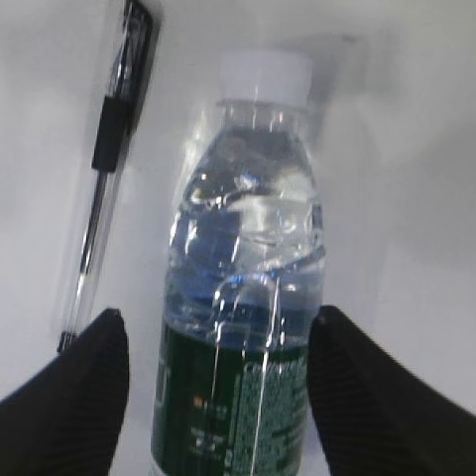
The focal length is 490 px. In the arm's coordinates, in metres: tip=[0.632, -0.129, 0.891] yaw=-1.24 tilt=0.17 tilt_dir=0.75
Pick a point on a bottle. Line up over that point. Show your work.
Bottle: at (245, 272)
Where the gripper would land: (221, 264)
Offset right in the image ≈ 0.008 m
Offset up in the image ≈ -0.003 m
Image right, in the arm's axes = (cos(yaw), sin(yaw)) = (cos(-1.24), sin(-1.24)) = (0.325, -0.946)
Image up, in the arm's axes = (-sin(yaw), cos(yaw)) = (0.946, 0.325)
Move = offset right × image right + offset up × image up = 0.008 × (0.325, -0.946) + (-0.003) × (0.946, 0.325) = (0.000, -0.009) m
New position = tip + move = (0.632, -0.129) + (0.000, -0.009) = (0.632, -0.138) m
Distance to move = √(0.000² + (-0.009)²) = 0.009 m
Lined up before the move (within 0.02 m)? 0.009 < 0.02, so yes
